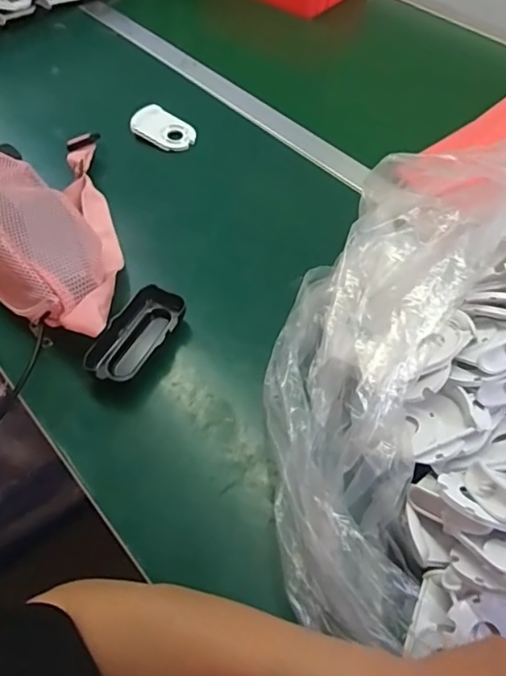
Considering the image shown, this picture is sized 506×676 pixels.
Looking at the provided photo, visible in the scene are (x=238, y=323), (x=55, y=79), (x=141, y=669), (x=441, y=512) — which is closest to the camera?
(x=141, y=669)

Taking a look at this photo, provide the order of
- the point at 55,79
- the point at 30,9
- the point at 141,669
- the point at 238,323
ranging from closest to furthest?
the point at 141,669
the point at 238,323
the point at 55,79
the point at 30,9

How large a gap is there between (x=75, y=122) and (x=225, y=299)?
0.363 metres

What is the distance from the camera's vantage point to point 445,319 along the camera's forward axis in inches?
16.19

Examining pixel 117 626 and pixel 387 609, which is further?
pixel 387 609

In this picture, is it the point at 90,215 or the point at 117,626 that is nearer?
the point at 117,626

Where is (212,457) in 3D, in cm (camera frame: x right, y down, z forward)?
(-3.4, 10.0, 44.3)

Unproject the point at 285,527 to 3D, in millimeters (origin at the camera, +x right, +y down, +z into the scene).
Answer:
(24, 138, 384)

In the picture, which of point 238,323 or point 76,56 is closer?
point 238,323

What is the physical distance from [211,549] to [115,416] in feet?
0.467

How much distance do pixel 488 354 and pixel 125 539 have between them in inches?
12.31

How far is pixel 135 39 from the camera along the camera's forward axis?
85.5 cm

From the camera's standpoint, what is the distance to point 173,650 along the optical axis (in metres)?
0.310

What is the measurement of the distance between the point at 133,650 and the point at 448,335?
31.5 cm

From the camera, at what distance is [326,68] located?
1263mm

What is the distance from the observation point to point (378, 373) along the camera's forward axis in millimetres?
395

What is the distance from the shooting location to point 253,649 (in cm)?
30.9

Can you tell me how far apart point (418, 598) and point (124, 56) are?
824mm

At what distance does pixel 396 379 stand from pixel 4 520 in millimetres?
905

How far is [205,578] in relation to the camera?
390 mm

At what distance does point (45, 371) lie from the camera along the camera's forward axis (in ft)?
1.614

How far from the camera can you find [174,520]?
0.413 m

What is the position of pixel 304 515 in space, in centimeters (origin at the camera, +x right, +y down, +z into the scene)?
(3.7, 12.7, 37.9)
